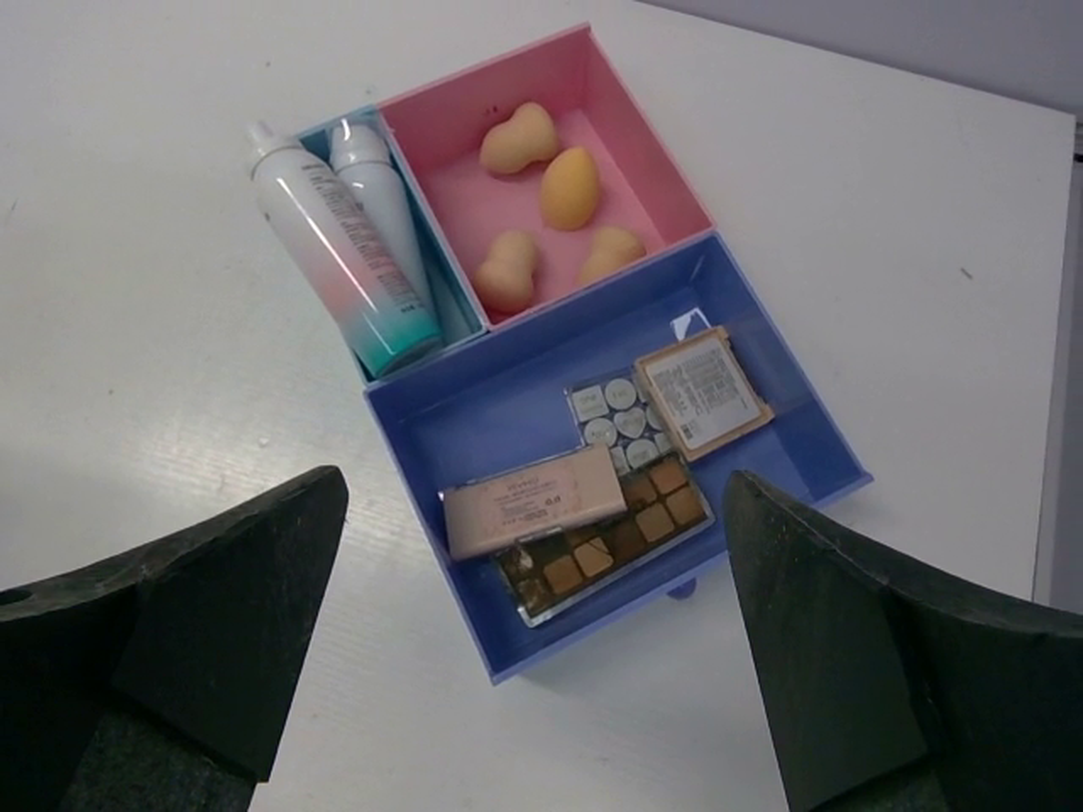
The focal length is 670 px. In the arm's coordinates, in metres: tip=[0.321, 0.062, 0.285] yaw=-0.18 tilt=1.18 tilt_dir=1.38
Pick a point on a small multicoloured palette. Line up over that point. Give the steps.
Small multicoloured palette: pixel (562, 567)
Where the gripper would land: (542, 565)
Offset right in the image ≈ 0.012 m
Offset up in the image ≈ -0.002 m
Image right, in the arm's axes = (cos(yaw), sin(yaw)) = (cos(-0.18), sin(-0.18)) = (0.984, -0.179)
Image up, in the arm's axes = (-sin(yaw), cos(yaw)) = (0.179, 0.984)
Move = offset right × image right + offset up × image up = 0.012 × (0.984, -0.179) + (-0.002) × (0.179, 0.984) = (0.011, -0.004) m
Goal = tip + move = (0.321, 0.062) + (0.011, -0.004) = (0.332, 0.058) m
Distance to move = √(0.011² + (-0.004)²) = 0.012 m
Lined up before the move (within 0.02 m)? 0.012 < 0.02, so yes
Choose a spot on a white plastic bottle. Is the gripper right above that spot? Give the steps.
White plastic bottle: pixel (307, 203)
Where the gripper would land: (542, 565)
Offset right in the image ≈ -0.123 m
Offset up in the image ≈ 0.174 m
Image right, in the arm's axes = (cos(yaw), sin(yaw)) = (cos(-0.18), sin(-0.18)) = (0.984, -0.179)
Image up, in the arm's axes = (-sin(yaw), cos(yaw)) = (0.179, 0.984)
Move = offset right × image right + offset up × image up = -0.123 × (0.984, -0.179) + 0.174 × (0.179, 0.984) = (-0.090, 0.193) m
Goal = tip + move = (0.321, 0.062) + (-0.090, 0.193) = (0.231, 0.255) m
Distance to move = √((-0.090)² + 0.193²) = 0.213 m
Lined up (within 0.02 m)? 0.213 ≥ 0.02, so no
